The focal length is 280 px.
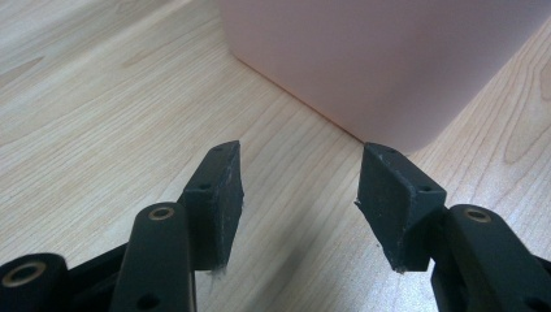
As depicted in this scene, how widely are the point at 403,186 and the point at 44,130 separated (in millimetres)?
200

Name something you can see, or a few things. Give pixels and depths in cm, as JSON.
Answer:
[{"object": "pink box", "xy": [382, 59], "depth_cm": 11.0}]

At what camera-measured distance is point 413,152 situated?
15.6 cm

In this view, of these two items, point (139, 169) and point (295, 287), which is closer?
point (295, 287)

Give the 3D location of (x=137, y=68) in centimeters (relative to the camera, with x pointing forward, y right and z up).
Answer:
(19.3, -9.5, 6.1)

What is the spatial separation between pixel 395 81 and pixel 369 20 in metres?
0.03

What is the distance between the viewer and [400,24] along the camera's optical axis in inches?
3.70

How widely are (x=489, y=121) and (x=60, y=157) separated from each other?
0.826ft

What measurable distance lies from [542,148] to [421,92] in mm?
106

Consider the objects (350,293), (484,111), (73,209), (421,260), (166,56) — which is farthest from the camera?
(166,56)

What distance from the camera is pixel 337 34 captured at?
11.6cm

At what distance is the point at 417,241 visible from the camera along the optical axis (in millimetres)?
77

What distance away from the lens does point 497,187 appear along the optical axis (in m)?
0.15

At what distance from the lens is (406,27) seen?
94 mm

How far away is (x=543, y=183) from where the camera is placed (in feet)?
0.48

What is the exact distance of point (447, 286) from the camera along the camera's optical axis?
66 mm

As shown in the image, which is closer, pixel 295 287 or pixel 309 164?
pixel 295 287

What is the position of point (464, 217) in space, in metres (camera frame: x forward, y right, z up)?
(0.066, 0.045, -0.015)
